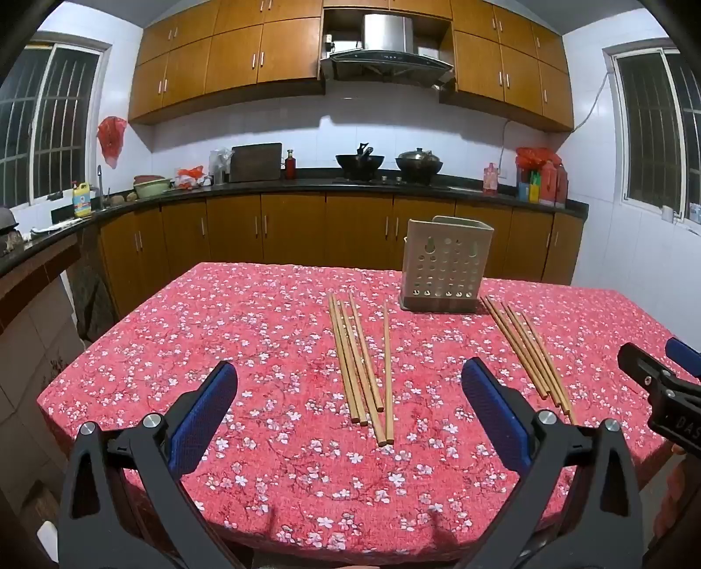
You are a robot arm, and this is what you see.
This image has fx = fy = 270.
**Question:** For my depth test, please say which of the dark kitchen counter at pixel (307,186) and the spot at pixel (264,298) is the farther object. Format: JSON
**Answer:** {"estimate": "dark kitchen counter at pixel (307,186)"}

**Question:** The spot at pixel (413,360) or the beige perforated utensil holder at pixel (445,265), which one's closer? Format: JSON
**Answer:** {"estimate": "spot at pixel (413,360)"}

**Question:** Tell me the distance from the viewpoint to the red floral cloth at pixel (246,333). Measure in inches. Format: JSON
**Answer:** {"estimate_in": 13.6}

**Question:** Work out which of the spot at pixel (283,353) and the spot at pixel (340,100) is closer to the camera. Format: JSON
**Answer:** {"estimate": "spot at pixel (283,353)"}

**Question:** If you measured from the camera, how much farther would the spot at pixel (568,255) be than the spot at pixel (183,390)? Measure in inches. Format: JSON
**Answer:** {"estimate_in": 52.4}

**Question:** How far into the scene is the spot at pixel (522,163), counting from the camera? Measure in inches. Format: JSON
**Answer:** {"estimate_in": 68.2}

